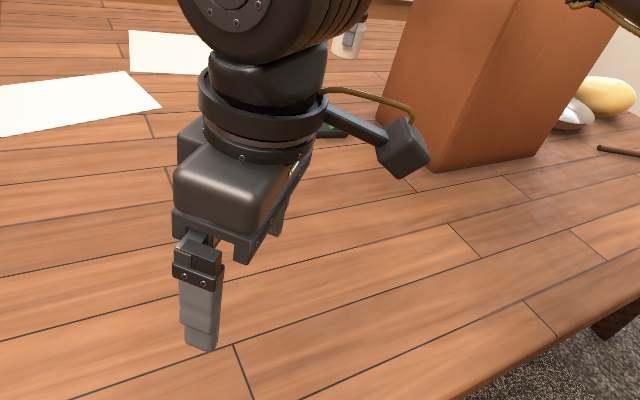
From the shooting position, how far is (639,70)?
193.7 centimetres

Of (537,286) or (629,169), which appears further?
(629,169)

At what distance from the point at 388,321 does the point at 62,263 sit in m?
0.432

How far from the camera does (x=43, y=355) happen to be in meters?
0.426

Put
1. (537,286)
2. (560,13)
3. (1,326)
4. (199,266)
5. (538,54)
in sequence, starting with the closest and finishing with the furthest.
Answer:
(199,266) < (1,326) < (537,286) < (560,13) < (538,54)

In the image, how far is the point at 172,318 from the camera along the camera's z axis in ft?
1.601

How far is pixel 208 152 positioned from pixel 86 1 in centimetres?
131.7

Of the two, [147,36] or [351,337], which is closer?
[351,337]

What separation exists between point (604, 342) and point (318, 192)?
5.076 ft

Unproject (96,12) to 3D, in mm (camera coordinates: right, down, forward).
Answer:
(-644, -540, 1162)

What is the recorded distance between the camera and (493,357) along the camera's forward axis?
0.541m

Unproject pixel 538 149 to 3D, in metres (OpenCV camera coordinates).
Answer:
(0.551, -0.127, 1.017)

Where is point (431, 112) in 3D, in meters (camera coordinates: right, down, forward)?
(0.232, -0.182, 0.840)

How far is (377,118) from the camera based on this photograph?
0.997 meters

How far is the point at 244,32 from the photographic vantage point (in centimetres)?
16.3

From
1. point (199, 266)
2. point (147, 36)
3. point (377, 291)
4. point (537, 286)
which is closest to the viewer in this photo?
point (199, 266)

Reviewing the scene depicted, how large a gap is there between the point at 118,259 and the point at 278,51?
47.1 cm

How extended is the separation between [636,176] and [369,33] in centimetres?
100.2

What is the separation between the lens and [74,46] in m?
0.973

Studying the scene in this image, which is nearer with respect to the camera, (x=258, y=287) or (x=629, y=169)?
(x=258, y=287)

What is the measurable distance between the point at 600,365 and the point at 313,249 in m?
1.493

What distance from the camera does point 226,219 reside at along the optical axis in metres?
0.203

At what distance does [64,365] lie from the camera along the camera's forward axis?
1.386 feet
